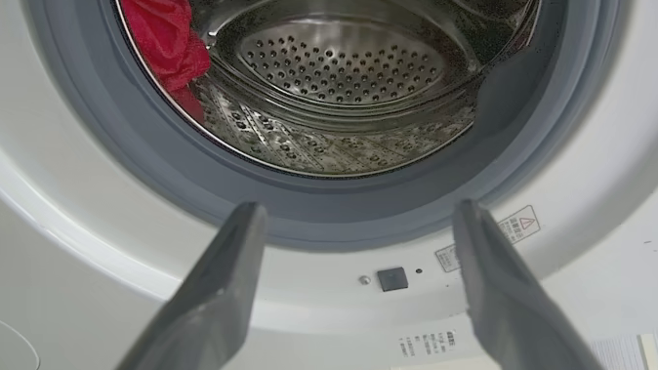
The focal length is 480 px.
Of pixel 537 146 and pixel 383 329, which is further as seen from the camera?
pixel 383 329

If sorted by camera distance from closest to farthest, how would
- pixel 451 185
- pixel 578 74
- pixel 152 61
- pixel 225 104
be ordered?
pixel 578 74 → pixel 451 185 → pixel 152 61 → pixel 225 104

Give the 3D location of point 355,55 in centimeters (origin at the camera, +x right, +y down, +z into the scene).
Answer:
(3.7, -18.3, 68.0)

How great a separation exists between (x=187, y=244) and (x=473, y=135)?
0.24 m

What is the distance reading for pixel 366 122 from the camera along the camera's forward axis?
72.1 centimetres

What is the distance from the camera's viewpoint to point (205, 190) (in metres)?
0.36

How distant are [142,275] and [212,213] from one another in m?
0.09

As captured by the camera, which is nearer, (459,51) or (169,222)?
(169,222)

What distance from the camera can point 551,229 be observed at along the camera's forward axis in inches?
13.62

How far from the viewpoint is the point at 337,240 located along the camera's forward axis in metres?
0.37

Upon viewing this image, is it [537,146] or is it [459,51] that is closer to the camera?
[537,146]

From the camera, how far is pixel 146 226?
38.2 centimetres

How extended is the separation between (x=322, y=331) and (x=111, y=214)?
191 mm

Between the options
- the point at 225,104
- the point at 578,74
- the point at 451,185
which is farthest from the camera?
the point at 225,104

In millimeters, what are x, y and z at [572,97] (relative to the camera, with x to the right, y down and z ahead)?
(151, -55, 288)

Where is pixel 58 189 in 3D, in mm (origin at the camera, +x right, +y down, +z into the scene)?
(-199, 4, 367)

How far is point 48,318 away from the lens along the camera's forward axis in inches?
16.88

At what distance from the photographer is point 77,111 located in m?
0.33

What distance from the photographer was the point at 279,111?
709 millimetres

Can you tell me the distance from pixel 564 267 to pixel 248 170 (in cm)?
26.0

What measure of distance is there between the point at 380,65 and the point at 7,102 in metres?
0.47

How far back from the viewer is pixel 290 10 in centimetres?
65.1

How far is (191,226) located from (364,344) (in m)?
0.17
